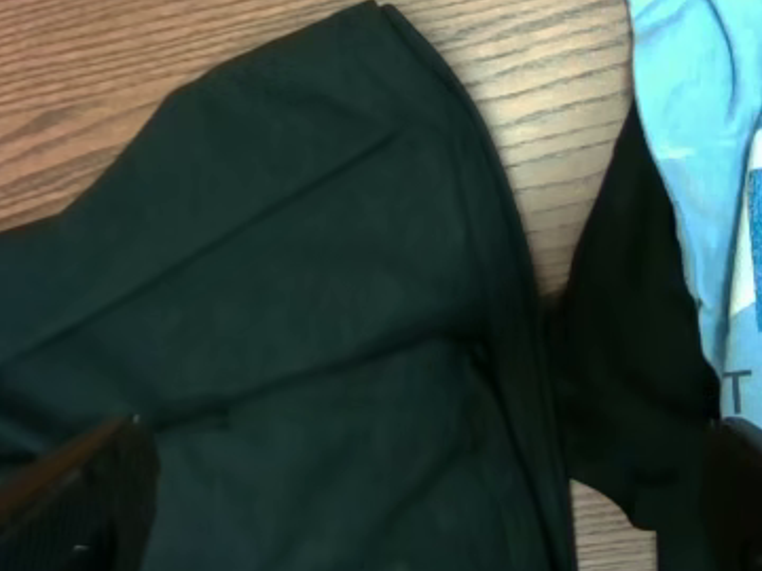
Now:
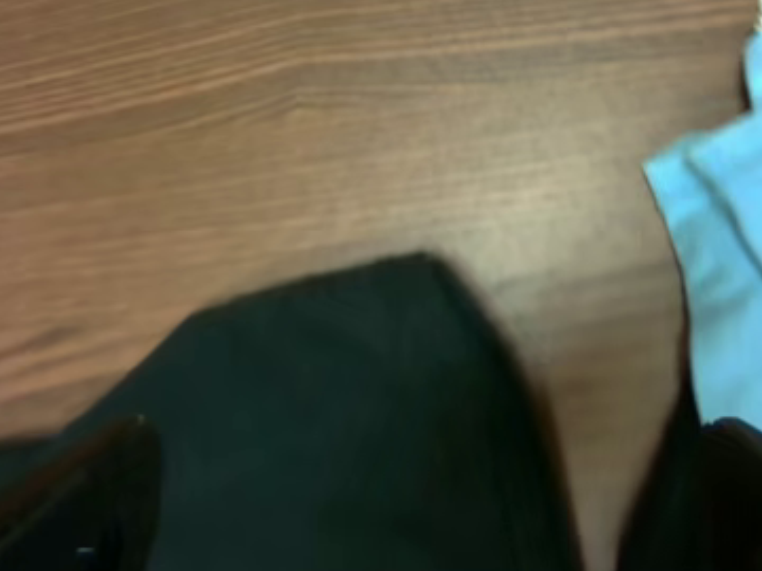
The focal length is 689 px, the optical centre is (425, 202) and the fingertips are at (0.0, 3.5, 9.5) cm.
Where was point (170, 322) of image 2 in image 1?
[155, 96]
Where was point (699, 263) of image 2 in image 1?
out of view
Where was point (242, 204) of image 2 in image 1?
out of view
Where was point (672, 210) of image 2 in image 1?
out of view
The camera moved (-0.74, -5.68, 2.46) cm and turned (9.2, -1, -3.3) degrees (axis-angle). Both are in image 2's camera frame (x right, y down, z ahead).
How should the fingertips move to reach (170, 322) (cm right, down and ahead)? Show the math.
In image 1: (155, 96)
Lens distortion: small
Without the rotation = (155, 96) rotated by (-9.2, 1, 3.3) degrees = (176, 193)
Shift in y = 193 - 322 = -129 px
Pixels from centre = 193 - 202 = -9 px
Depth = (focal length · move down - pixels from centre · move ahead) / shift = (689 · (-5.68) - (-9) · 2.46) / (-129) = (-3913.52 - (-22.14)) / (-129) = -3891.38 / (-129) = 30.2 cm
Right of the camera = (x - centre x) · depth / focal length = (170 - 425) · 30.2 / 689 = -11.2 cm
Down from the camera = (y - centre y) · depth / focal length = (322 - 202) · 30.2 / 689 = 5.3 cm
Offset = (right, down, depth) - fingertips = (-11.2, 5.3, 30.2) - (0.0, 3.5, 9.5) = (-11.2, 1.8, 20.7) cm
Would closing now pinch that exact spot? no
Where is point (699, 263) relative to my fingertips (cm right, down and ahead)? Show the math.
In image 1: out of view, so can't triangulate
Depth ≈ 25.3 cm
Right of the camera = (x - centre x) · depth / focal length = (699 - 425) · 25.3 / 689 = 10.1 cm
Down from the camera = (y - centre y) · depth / focal length = (263 - 202) · 25.3 / 689 = 2.2 cm
Offset = (right, down, depth) - fingertips = (10.1, 2.2, 25.3) - (0.0, 3.5, 9.5) = (10.1, -1.3, 15.8) cm
Would closing now pinch that exact spot? no
